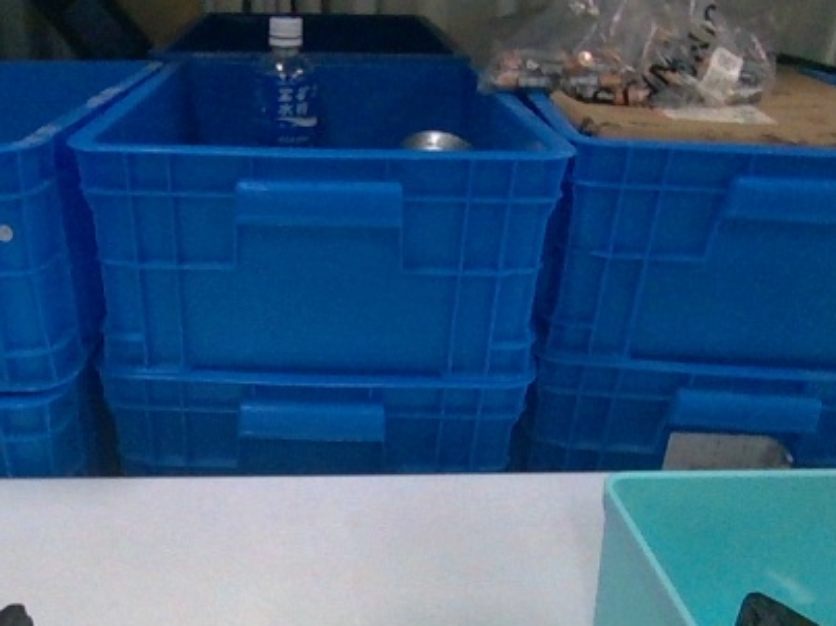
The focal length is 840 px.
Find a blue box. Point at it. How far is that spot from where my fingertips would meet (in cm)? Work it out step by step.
Where the fingertips would meet: pixel (388, 619), depth ≈ 10.0 cm
Blue box: pixel (351, 255), depth ≈ 54.6 cm
Forward = object depth - fingertip depth = 54.6 - 10.0 = 44.6 cm
Right of the fingertips ≈ 1.5 cm
Down from the fingertips ≈ -13.6 cm
Distance = √(forward² + right² + down²) = √(44.6² + 1.5² + (-13.6)²) = 46.7 cm
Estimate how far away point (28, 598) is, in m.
0.476
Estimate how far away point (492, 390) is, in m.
0.595
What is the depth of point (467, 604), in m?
0.471
